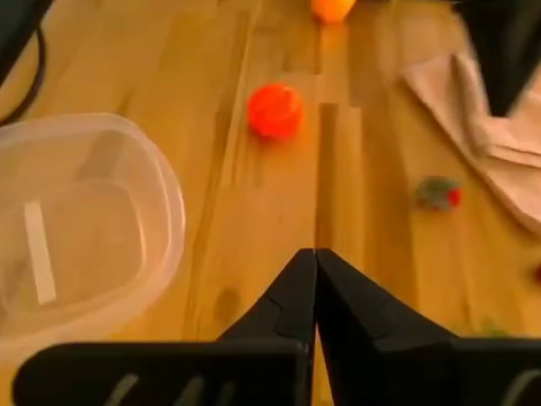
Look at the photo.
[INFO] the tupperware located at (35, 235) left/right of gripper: Left.
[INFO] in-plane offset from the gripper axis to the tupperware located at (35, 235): Left: 20.5 centimeters and down: 7.0 centimeters.
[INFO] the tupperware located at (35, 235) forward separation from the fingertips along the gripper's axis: 16.4 centimeters.
